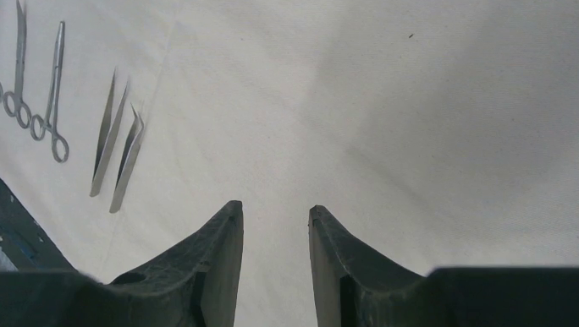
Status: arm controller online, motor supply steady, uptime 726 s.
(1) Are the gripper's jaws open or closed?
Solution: The gripper's jaws are open.
(2) Quick one: how much further out is the spot at pixel column 250, row 239 than the spot at pixel column 407, row 209?
Solution: 0.062 m
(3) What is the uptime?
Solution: 726 s
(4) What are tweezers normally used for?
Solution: They are used for picking up and holding small things.
(5) In this photo, does the tweezers at column 107, row 147 lie less than 0.5 m from the point the shot was taken from? (Y/N)
Solution: Y
(6) Does the spot at pixel column 488, row 165 lie beyond 0.4 m of the camera? (Y/N)
Solution: N
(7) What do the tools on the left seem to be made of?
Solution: Metal
